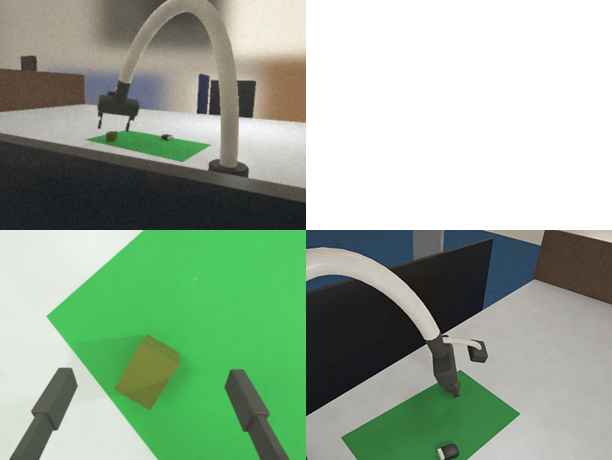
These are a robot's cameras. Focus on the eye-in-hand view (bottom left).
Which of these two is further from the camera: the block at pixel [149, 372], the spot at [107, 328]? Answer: The spot at [107, 328].
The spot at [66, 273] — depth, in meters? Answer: Around 0.141 m.
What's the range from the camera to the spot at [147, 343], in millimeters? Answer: Around 117 mm.
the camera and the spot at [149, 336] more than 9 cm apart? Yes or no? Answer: Yes.
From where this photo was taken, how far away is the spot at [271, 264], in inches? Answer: Around 4.7 in.
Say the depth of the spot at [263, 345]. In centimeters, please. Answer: Around 13.2 cm.
